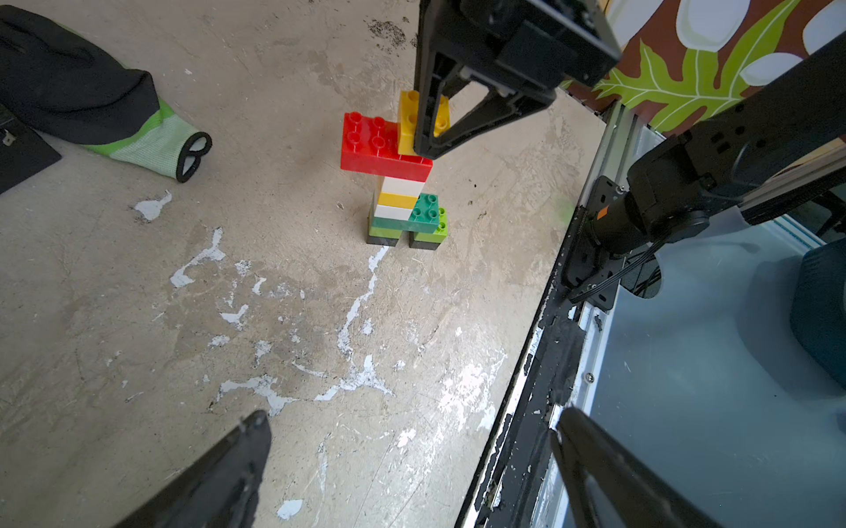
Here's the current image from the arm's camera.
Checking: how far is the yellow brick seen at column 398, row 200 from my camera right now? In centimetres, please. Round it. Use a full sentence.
The distance from the camera to the yellow brick seen at column 398, row 200 is 25 centimetres.
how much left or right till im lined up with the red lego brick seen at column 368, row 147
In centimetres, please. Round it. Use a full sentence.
I need to move sideways to line up with the red lego brick seen at column 368, row 147, and the move is 3 centimetres to the left.
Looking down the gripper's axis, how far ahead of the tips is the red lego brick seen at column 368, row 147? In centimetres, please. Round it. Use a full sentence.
The red lego brick seen at column 368, row 147 lies ahead of the gripper tips, along the gripper axis, by 15 centimetres.
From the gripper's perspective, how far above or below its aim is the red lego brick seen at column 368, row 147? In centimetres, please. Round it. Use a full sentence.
In the wrist camera image, the vertical offset of the red lego brick seen at column 368, row 147 from the gripper's pointing line is 6 centimetres up.
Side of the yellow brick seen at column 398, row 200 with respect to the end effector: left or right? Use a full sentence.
Relative to my fingers, the yellow brick seen at column 398, row 200 is on my left.
